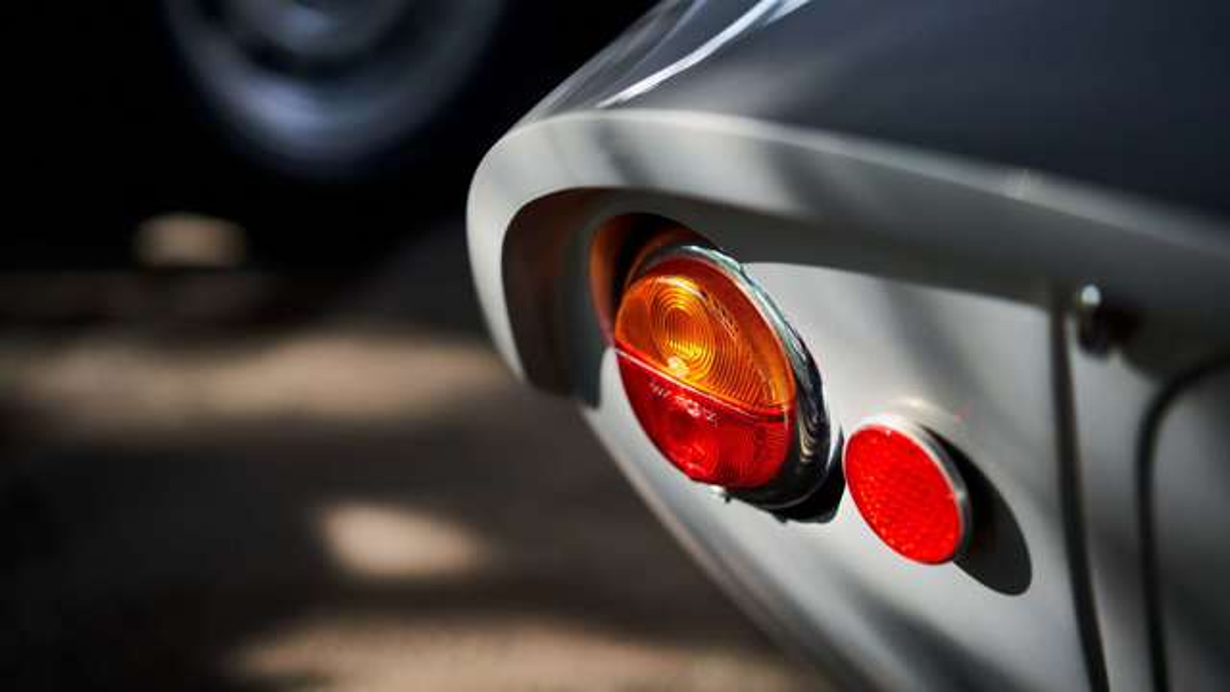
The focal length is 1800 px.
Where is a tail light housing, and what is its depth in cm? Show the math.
Position in the image: (725, 383)
Opposite edges: (640, 260), (815, 516)
Span in the image = √((815 − 640)² + (516 − 260)²) = 310 px
Actual span ≈ 10.5 cm
Depth = focal length × actual span / span in the image = 1800 × 10.5 / 310 = 61.0 cm
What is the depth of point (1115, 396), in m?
0.513
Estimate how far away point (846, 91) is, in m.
0.562
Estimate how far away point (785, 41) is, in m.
0.602
